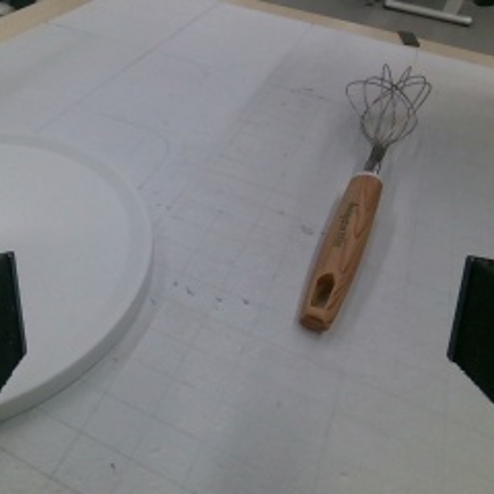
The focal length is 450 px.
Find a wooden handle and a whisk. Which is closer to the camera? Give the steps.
Wooden handle: pixel (340, 250), depth: about 24.8 cm
Whisk: pixel (385, 97), depth: about 43.0 cm
Comparison: 24.8 < 43.0
Answer: wooden handle
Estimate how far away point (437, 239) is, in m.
0.290
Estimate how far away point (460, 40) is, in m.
2.089
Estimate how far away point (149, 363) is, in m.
0.211
